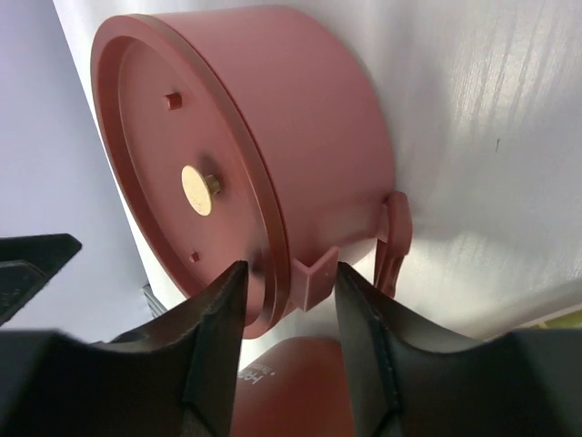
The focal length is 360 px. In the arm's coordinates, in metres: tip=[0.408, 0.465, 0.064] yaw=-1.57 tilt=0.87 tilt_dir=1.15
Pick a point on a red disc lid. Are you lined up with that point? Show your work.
Red disc lid: pixel (185, 157)
Spot straight below the gripper: (290, 268)
Gap right in the picture ≈ -0.050 m
Gap up in the picture ≈ 0.040 m
Picture right, in the arm's axes = (cos(yaw), sin(yaw)) = (cos(-1.57), sin(-1.57)) = (0.001, -1.000)
Picture up, in the arm's axes = (-sin(yaw), cos(yaw)) = (1.000, 0.001)
Move = gap right · picture right + gap up · picture up = -0.050 · (0.001, -1.000) + 0.040 · (1.000, 0.001) = (0.040, 0.050) m
New position = tip + move = (0.408, 0.465) + (0.040, 0.050) = (0.448, 0.515) m
Length of the move = √(0.040² + 0.050²) = 0.064 m
Lined up (within 0.02 m)? 0.064 ≥ 0.02, so no
